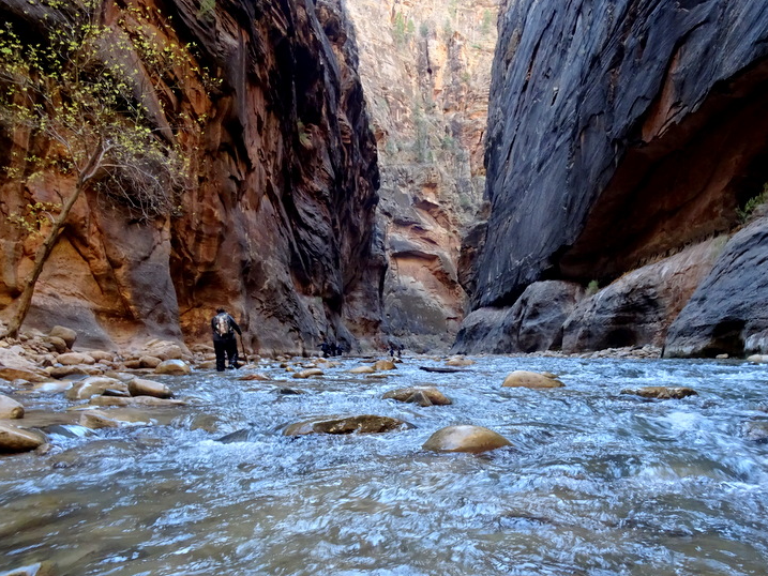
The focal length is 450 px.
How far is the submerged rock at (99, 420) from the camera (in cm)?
333.4
